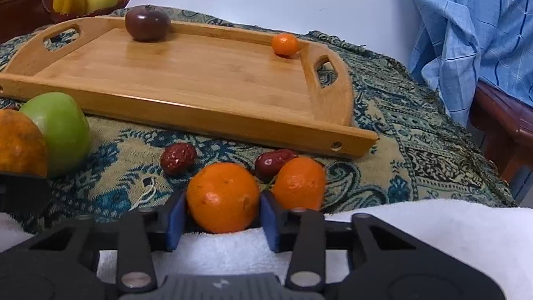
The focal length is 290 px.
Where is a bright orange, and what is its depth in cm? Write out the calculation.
Location: (224, 193)
Edges: (221, 163), (225, 232)
Size in the image = sqrt((225 - 221)^2 + (232 - 163)^2) = 69 px
True size: about 3.5 cm
Depth = focal length * true size / size in the image = 290 * 3.5 / 69 = 14.7 cm
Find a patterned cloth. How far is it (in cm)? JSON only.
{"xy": [423, 156], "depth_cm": 23.8}
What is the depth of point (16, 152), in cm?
11.2
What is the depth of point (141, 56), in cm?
33.8
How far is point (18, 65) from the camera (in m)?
0.26
